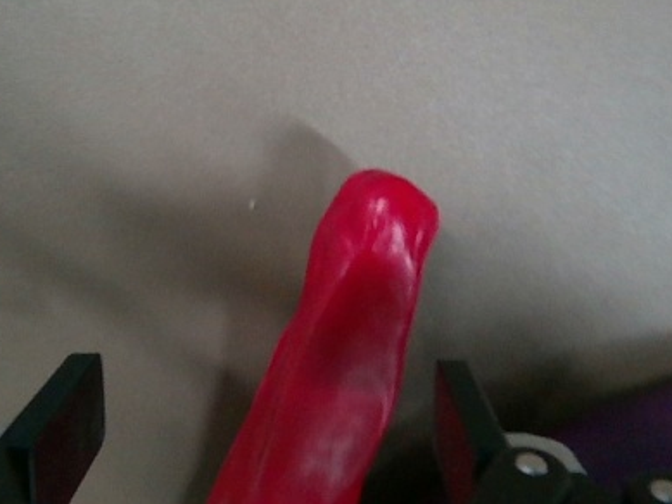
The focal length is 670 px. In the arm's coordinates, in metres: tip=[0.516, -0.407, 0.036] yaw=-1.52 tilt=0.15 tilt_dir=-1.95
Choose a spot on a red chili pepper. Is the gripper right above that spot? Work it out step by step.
Red chili pepper: at (284, 499)
Going straight down, the gripper lands at: (267, 396)
Gap right in the picture ≈ 0.003 m
Gap up in the picture ≈ -0.024 m
Picture right, in the arm's axes = (cos(yaw), sin(yaw)) = (cos(-1.52), sin(-1.52)) = (0.051, -0.999)
Picture up, in the arm's axes = (-sin(yaw), cos(yaw)) = (0.999, 0.051)
Move = gap right × picture right + gap up × picture up = 0.003 × (0.051, -0.999) + (-0.024) × (0.999, 0.051) = (-0.024, -0.004) m
Target = tip + move = (0.516, -0.407) + (-0.024, -0.004) = (0.492, -0.411) m
Distance to move = √((-0.024)² + (-0.004)²) = 0.024 m
Lined up (within 0.02 m)? 0.024 ≥ 0.02, so no
